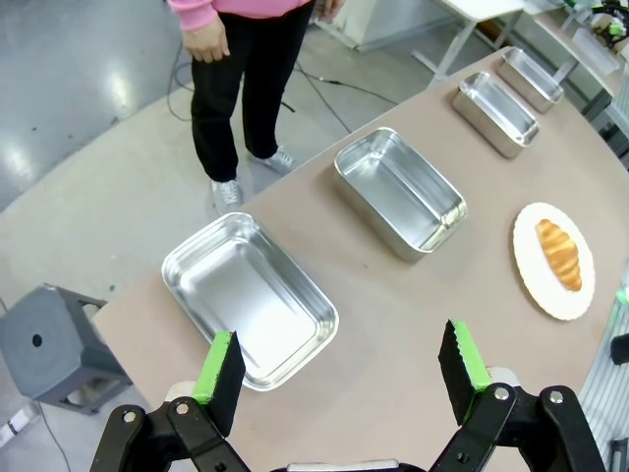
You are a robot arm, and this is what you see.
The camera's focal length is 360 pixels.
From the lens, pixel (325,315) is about 16 inches away.
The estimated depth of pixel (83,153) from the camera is 57 inches.
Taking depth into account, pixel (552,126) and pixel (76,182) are 72 inches apart.
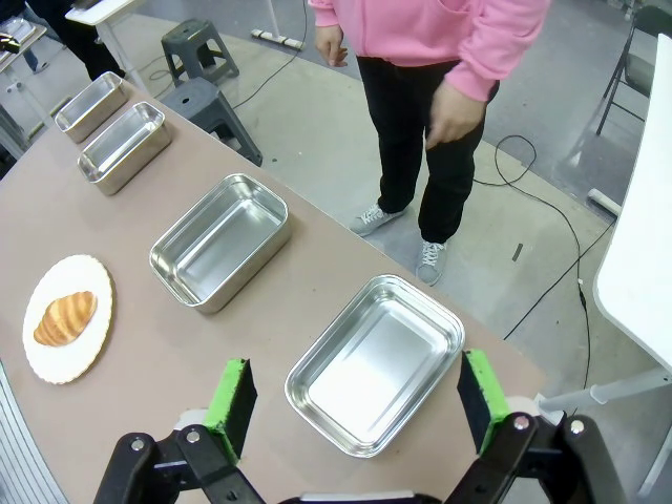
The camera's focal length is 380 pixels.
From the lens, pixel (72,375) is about 18 inches away.
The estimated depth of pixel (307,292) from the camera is 19 inches.
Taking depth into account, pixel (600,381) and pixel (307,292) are 51 inches apart.
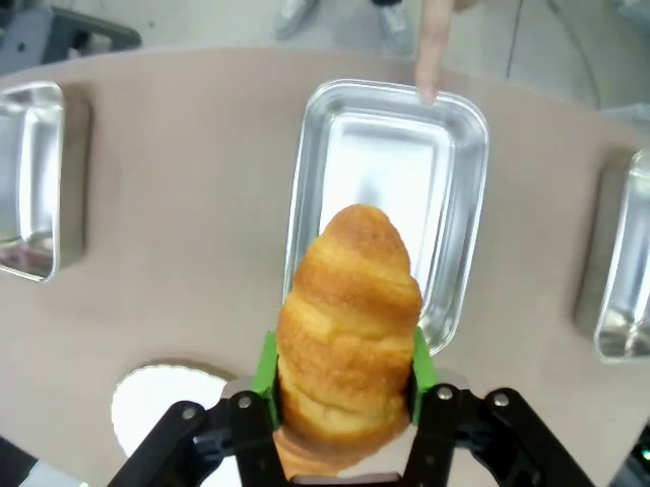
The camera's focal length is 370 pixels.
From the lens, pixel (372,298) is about 5 inches away.
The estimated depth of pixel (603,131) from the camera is 10 inches.
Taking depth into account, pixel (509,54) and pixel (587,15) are 19 inches apart.
